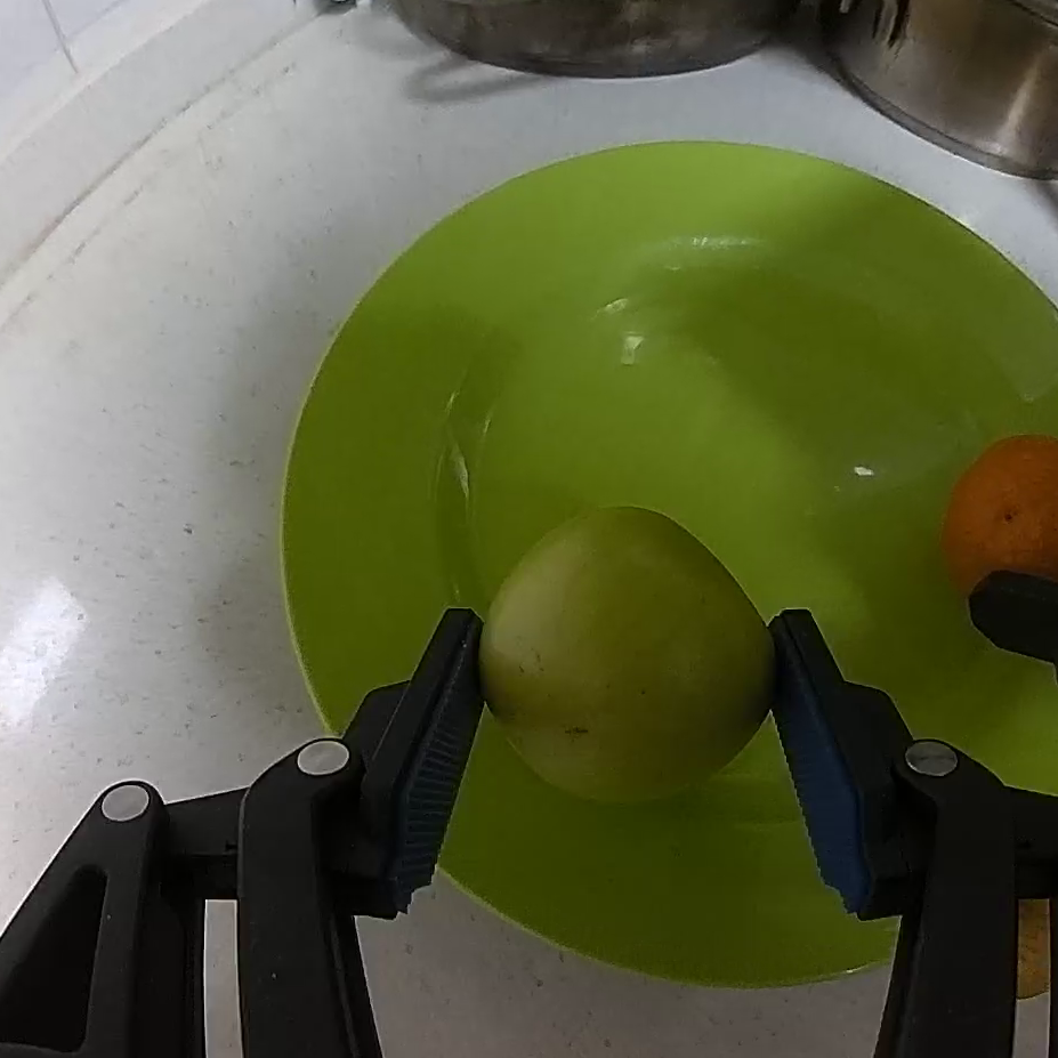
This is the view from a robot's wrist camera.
Operator: Claim one: the orange near (1027, 517) sits left of the green apple. Claim two: the orange near (1027, 517) sits right of the green apple. Which claim is true, the first claim or the second claim?
Robot: the second claim
Operator: Would panning the wrist camera slightly left bring the orange near (1027, 517) nearer the image centre?
Robot: no
Operator: If you push the green plate near (748, 312) toward the centre of the photo, on which side of it are you, left or right?
Robot: right
